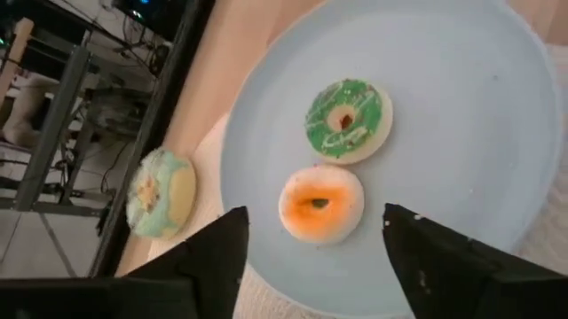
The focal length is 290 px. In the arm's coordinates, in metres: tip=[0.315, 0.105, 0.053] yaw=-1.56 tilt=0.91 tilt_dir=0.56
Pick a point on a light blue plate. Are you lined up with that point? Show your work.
Light blue plate: at (462, 167)
Spot straight below the gripper: (368, 232)
Offset right in the image ≈ 0.050 m
Offset up in the image ≈ 0.025 m
Image right, in the arm's axes = (cos(yaw), sin(yaw)) = (cos(-1.56), sin(-1.56)) = (0.011, -1.000)
Image up, in the arm's axes = (-sin(yaw), cos(yaw)) = (1.000, 0.011)
Move = offset right · image right + offset up · image up = 0.050 · (0.011, -1.000) + 0.025 · (1.000, 0.011) = (0.026, -0.050) m
Target = tip + move = (0.315, 0.105) + (0.026, -0.050) = (0.341, 0.055) m
Length of the move = √(0.026² + (-0.050)²) = 0.056 m
Lined up (within 0.02 m)? 0.056 ≥ 0.02, so no
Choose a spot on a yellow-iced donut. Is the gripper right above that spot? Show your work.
Yellow-iced donut: at (322, 198)
Spot straight below the gripper: (368, 232)
Offset right in the image ≈ -0.018 m
Offset up in the image ≈ 0.018 m
Image right, in the arm's axes = (cos(yaw), sin(yaw)) = (cos(-1.56), sin(-1.56)) = (0.011, -1.000)
Image up, in the arm's axes = (-sin(yaw), cos(yaw)) = (1.000, 0.011)
Move = offset right · image right + offset up · image up = -0.018 · (0.011, -1.000) + 0.018 · (1.000, 0.011) = (0.018, 0.018) m
Target = tip + move = (0.315, 0.105) + (0.018, 0.018) = (0.333, 0.123) m
Length of the move = √(0.018² + 0.018²) = 0.025 m
Lined up (within 0.02 m)? 0.025 ≥ 0.02, so no
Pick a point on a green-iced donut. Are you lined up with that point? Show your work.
Green-iced donut: at (348, 124)
Spot straight below the gripper: (368, 232)
Offset right in the image ≈ 0.002 m
Offset up in the image ≈ 0.058 m
Image right, in the arm's axes = (cos(yaw), sin(yaw)) = (cos(-1.56), sin(-1.56)) = (0.011, -1.000)
Image up, in the arm's axes = (-sin(yaw), cos(yaw)) = (1.000, 0.011)
Move = offset right · image right + offset up · image up = 0.002 · (0.011, -1.000) + 0.058 · (1.000, 0.011) = (0.058, -0.001) m
Target = tip + move = (0.315, 0.105) + (0.058, -0.001) = (0.373, 0.104) m
Length of the move = √(0.058² + (-0.001)²) = 0.058 m
Lined up (within 0.02 m)? 0.058 ≥ 0.02, so no
